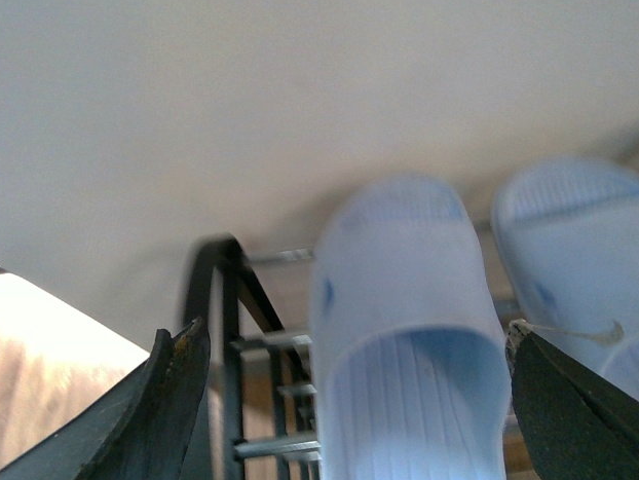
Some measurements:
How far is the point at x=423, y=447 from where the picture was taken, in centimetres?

It's about 18.0 cm away.

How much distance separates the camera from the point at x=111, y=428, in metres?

Depth: 0.063 m.

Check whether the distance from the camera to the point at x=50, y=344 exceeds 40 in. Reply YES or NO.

NO.

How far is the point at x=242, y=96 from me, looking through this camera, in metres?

Its depth is about 0.206 m.

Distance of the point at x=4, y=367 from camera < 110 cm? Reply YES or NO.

YES.

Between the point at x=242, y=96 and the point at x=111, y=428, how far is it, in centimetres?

It's about 17.6 cm.

